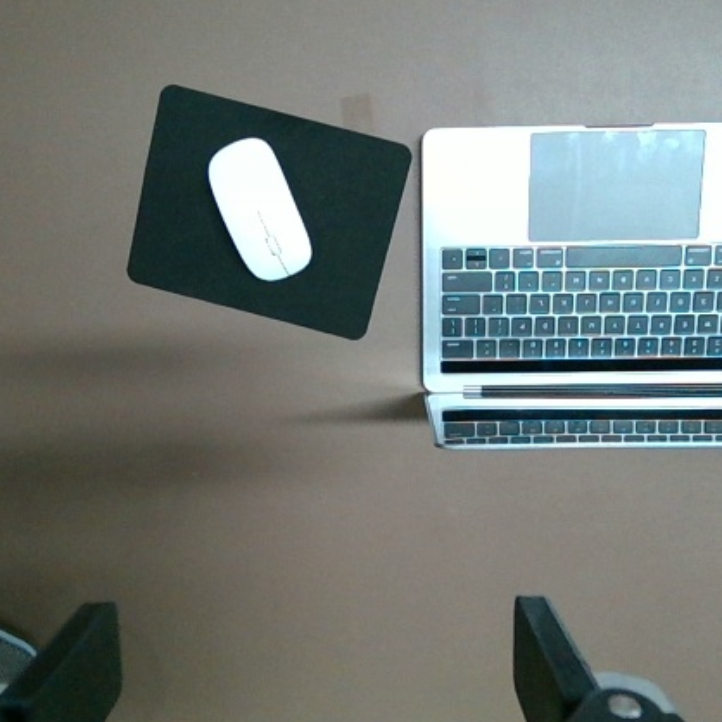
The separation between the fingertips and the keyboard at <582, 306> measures 17.0 in.
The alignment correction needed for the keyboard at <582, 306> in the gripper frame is 7.4 in right and 2.9 in up.
